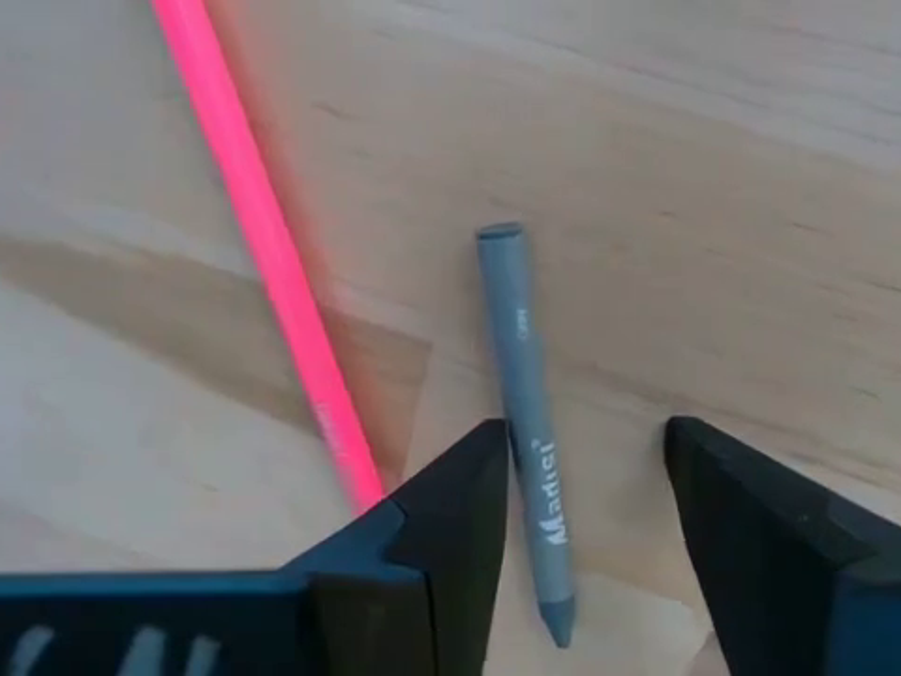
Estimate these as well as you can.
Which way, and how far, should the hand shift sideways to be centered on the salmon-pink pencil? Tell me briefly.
Approximately 0.050 m to the left.
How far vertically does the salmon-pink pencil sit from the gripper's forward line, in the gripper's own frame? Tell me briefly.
0.020 m up relative to the gripper axis.
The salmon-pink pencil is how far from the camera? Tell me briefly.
Roughly 0.101 m.
